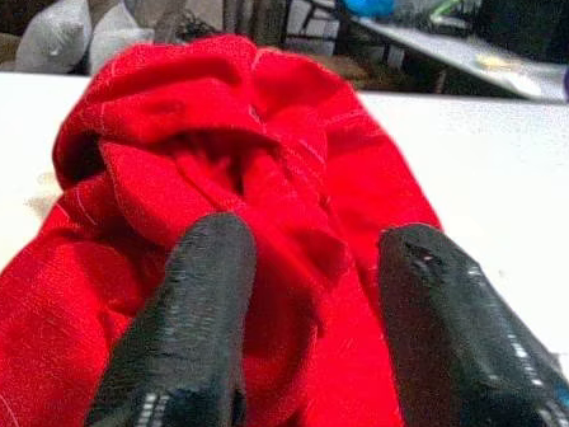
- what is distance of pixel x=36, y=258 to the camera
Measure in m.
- About 0.210 meters.
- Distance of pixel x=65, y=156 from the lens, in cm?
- About 25.9 centimeters.
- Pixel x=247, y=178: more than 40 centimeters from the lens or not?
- No.
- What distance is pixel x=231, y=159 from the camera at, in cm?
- About 21.0 centimeters.
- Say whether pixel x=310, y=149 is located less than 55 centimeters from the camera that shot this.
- Yes.
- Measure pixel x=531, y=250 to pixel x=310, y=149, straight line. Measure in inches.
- About 13.5 inches.
